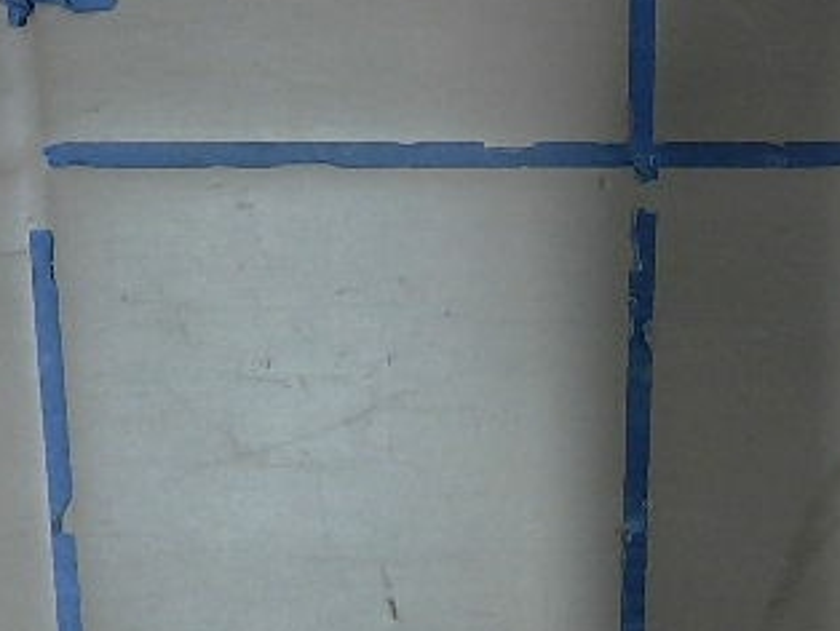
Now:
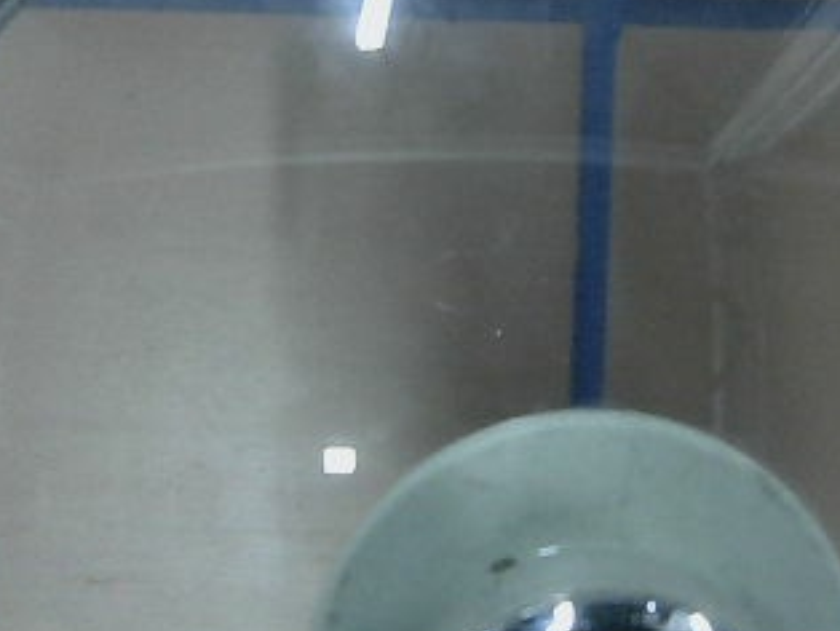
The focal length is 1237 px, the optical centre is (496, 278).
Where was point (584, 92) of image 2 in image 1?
out of view
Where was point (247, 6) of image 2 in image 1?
out of view
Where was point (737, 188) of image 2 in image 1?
out of view
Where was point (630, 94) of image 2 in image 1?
out of view
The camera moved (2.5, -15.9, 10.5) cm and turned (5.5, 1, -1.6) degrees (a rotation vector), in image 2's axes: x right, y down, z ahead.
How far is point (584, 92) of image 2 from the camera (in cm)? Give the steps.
In image 1: out of view, so can't triangulate
Depth ~ 36.0 cm
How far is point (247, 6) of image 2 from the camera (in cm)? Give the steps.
In image 1: out of view, so can't triangulate
Depth ~ 35.6 cm
